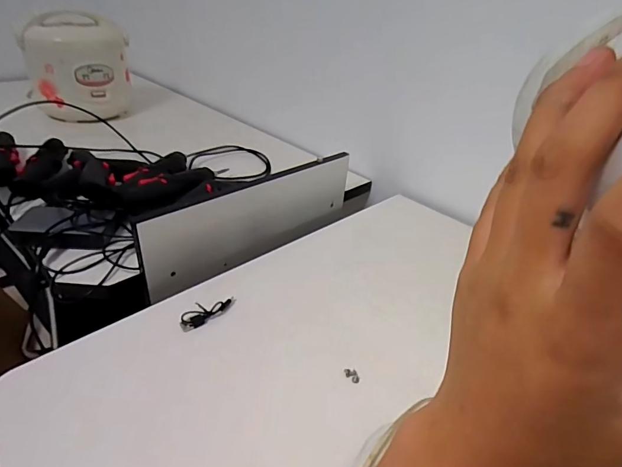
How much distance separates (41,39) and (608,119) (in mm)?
1110

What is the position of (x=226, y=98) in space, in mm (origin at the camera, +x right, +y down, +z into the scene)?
(-281, -450, 1369)

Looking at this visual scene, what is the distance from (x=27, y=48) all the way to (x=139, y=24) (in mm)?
543

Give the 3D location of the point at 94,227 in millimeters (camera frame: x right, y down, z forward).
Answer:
(-305, -9, 579)

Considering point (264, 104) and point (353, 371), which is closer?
point (353, 371)

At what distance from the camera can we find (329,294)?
0.56m

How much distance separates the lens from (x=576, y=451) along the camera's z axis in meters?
0.13

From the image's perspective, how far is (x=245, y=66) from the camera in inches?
52.55

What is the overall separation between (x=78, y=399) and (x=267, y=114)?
1137 millimetres

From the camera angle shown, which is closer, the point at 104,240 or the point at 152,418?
the point at 152,418

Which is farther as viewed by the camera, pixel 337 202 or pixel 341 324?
pixel 337 202

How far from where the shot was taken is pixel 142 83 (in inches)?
50.81

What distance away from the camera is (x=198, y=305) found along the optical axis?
494 millimetres

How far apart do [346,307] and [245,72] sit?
1.05 m

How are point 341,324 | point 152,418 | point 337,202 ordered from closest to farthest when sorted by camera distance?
point 152,418 < point 341,324 < point 337,202

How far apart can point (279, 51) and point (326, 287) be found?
100.6 centimetres

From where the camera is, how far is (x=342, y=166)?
2.431 feet

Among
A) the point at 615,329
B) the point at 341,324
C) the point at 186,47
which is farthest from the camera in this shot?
the point at 186,47

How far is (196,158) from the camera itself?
859 millimetres

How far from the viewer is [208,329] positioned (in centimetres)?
47.2

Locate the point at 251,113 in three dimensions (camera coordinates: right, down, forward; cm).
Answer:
(-20.1, -40.6, 138.9)

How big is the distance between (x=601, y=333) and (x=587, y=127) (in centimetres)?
5.8

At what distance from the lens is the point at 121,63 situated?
1003 mm
